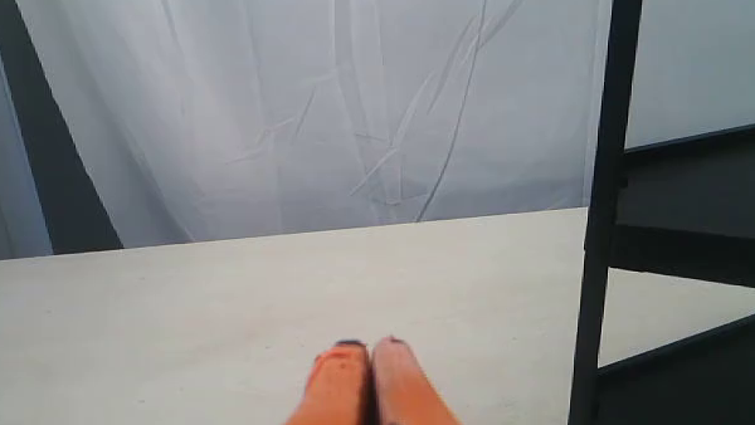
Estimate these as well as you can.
How far do I shift left or right to line up with the rack post at x=603, y=247? Answer in centimeters. Tell me briefly. I'd say 10 centimeters right.
Advance the TCP 7.5 centimeters along its approach direction: would it remain short of the rack post at x=603, y=247? Return a boolean. true
